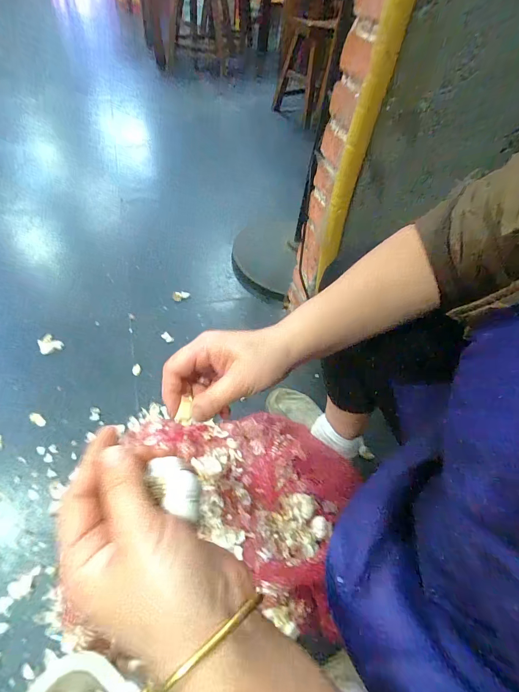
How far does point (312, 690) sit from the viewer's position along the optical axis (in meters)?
0.16

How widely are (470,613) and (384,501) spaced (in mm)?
115

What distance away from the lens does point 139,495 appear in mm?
178

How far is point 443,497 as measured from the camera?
0.36 metres

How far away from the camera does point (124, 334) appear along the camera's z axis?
895mm

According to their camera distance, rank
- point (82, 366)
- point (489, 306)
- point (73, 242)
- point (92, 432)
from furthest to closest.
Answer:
point (73, 242) → point (82, 366) → point (92, 432) → point (489, 306)

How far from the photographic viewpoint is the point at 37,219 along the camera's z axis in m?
1.21

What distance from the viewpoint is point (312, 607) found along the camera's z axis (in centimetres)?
55.8

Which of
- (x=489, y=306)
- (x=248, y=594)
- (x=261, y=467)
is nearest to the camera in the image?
(x=248, y=594)

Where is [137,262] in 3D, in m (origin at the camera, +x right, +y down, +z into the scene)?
(-0.395, -0.271, 1.079)

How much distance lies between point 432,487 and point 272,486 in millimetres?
340

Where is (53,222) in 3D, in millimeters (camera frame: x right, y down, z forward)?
(-770, -461, 1242)

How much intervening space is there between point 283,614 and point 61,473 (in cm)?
49.1

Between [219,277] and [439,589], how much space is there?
0.93m

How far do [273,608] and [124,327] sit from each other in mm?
722

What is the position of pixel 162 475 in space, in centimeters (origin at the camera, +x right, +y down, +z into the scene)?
(-5.9, 7.9, 20.4)

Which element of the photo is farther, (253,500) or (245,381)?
(253,500)

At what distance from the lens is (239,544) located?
542 mm

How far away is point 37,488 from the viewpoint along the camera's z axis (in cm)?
64.6

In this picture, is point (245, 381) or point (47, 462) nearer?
point (245, 381)

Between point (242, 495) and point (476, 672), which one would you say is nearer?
point (476, 672)

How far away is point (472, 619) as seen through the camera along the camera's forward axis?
0.28m

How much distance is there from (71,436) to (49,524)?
16.9 cm
